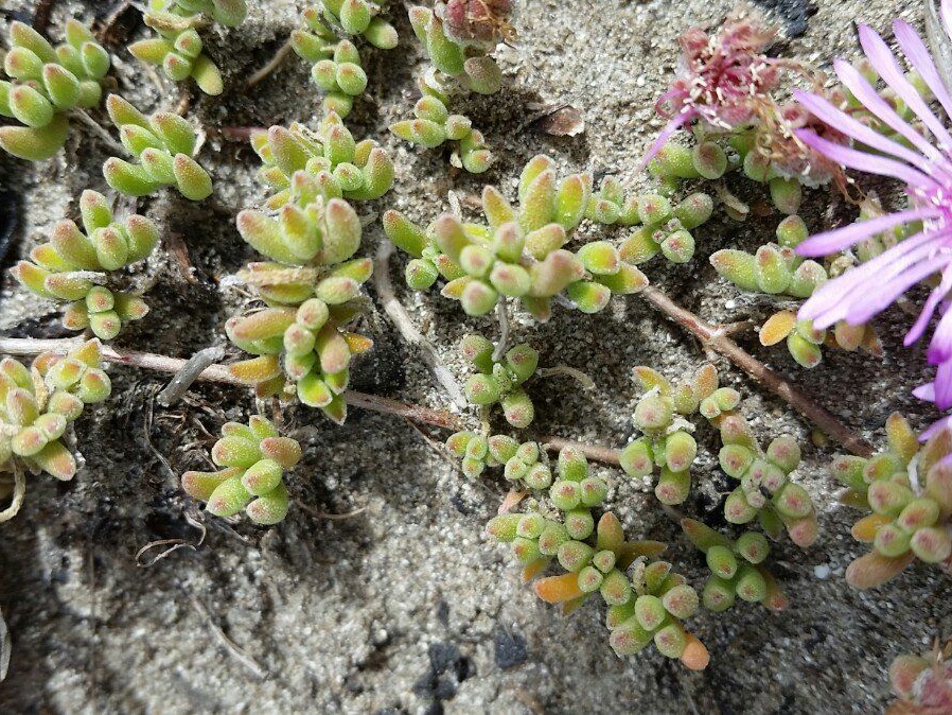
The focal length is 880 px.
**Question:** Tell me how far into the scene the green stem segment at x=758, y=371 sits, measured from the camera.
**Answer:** The camera is 11.2 cm from the green stem segment at x=758, y=371.

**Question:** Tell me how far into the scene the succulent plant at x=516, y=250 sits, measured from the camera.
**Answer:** The camera is 9.1 cm from the succulent plant at x=516, y=250.

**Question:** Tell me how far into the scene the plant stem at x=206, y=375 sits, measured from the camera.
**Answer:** The camera is 11.2 cm from the plant stem at x=206, y=375.

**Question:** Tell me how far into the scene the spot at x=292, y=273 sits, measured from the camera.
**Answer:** The camera is 9.4 cm from the spot at x=292, y=273.

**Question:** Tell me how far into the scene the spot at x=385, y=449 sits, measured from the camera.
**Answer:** The camera is 11.8 cm from the spot at x=385, y=449.

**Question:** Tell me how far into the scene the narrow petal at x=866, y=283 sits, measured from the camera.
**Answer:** The camera is 9.3 cm from the narrow petal at x=866, y=283.

